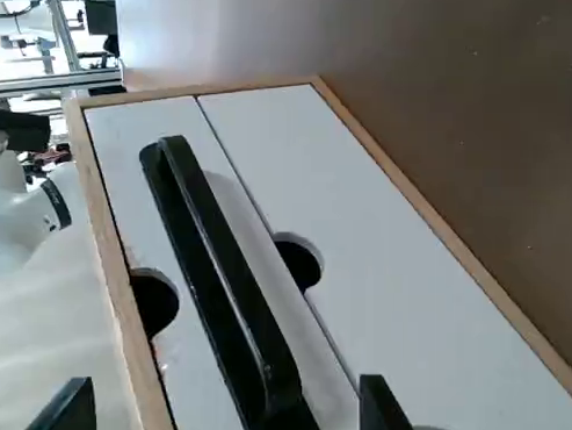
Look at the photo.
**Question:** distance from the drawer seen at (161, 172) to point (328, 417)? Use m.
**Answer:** 0.160

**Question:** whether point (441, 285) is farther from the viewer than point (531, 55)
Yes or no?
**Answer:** Yes

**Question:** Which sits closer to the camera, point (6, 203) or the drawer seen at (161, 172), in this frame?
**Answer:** drawer seen at (161, 172)

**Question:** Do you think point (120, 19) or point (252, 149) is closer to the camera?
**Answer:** point (252, 149)

